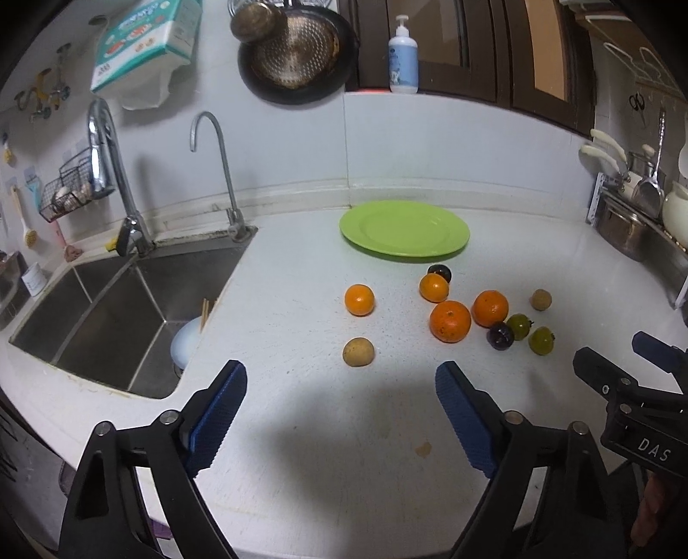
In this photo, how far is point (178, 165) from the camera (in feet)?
1.567

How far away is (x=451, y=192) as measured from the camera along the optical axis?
514 mm

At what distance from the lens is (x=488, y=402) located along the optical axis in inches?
2.94

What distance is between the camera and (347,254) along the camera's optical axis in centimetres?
39.2

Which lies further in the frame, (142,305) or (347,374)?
(142,305)

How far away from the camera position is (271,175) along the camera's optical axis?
512mm

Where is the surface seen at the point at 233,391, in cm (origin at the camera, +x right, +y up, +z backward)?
(-4.1, -3.8, -9.1)

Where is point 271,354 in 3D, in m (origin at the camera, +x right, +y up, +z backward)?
(-0.068, -0.063, -0.250)

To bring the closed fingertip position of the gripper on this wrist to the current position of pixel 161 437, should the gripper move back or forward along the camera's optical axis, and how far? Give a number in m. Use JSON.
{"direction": "back", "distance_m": 0.074}

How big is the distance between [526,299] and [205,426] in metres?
0.362

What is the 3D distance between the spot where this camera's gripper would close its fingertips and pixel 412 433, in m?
0.105

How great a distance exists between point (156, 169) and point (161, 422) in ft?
2.166

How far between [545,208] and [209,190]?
0.833 meters

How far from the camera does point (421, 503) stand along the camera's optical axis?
132 millimetres

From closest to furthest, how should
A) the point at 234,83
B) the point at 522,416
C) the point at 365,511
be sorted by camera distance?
the point at 522,416 → the point at 365,511 → the point at 234,83

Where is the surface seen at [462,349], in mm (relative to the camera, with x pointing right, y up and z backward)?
(120, -57, -238)

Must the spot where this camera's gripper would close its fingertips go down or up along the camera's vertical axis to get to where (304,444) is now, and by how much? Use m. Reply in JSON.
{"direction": "down", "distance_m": 0.082}

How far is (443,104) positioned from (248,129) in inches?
15.81

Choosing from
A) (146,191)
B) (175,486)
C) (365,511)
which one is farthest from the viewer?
(146,191)

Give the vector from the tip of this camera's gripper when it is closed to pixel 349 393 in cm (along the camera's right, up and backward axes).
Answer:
(0.7, -5.1, -8.2)

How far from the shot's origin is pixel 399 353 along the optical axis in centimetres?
24.3

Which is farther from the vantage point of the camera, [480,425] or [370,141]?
[370,141]

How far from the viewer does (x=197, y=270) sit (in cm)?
50.4

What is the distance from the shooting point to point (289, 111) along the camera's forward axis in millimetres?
425

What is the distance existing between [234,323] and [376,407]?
18.4cm

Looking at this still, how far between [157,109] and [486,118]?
0.727 metres
